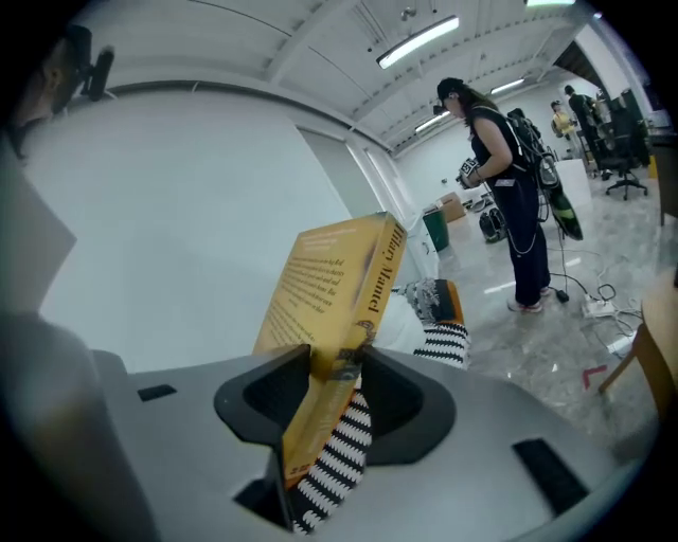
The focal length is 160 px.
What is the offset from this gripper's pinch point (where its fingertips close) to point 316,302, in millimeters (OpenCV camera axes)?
(-11, -27, 18)

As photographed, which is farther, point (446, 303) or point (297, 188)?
point (297, 188)

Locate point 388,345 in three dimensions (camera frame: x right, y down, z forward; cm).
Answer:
(15.4, 23.8, 45.8)

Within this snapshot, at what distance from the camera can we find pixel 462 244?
2100mm

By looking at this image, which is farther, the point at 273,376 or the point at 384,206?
the point at 384,206

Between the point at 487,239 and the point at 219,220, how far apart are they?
2756 millimetres

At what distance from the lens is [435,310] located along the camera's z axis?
0.668 metres

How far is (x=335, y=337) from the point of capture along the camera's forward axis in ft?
0.336

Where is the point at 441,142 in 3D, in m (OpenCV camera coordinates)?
(2.725, -3.359, 3.176)

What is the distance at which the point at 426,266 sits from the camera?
1173mm

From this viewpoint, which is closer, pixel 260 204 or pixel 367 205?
pixel 260 204

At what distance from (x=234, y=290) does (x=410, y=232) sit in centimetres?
111.9

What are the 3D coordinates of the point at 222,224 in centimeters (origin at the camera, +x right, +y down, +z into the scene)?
(-52.5, -20.0, 62.8)

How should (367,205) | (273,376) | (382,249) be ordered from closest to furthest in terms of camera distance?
(273,376), (382,249), (367,205)

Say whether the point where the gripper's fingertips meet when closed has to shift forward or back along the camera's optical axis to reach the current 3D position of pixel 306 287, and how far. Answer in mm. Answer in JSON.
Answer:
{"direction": "forward", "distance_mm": 32}

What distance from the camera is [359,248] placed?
0.115m

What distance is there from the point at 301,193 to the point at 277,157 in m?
0.339

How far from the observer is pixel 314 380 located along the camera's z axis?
0.101m

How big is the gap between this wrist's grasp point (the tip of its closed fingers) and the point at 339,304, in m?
0.030

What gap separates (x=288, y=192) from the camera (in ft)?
3.247

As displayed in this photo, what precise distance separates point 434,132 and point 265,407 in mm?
5504

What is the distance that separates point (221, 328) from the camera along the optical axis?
0.515m

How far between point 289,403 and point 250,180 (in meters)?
1.043

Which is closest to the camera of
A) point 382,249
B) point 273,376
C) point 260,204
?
point 273,376

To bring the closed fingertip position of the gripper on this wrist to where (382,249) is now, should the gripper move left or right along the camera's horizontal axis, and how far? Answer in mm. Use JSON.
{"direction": "right", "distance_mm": 37}

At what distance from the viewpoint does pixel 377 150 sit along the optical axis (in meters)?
3.668

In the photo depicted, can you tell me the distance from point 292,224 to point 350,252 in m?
0.903
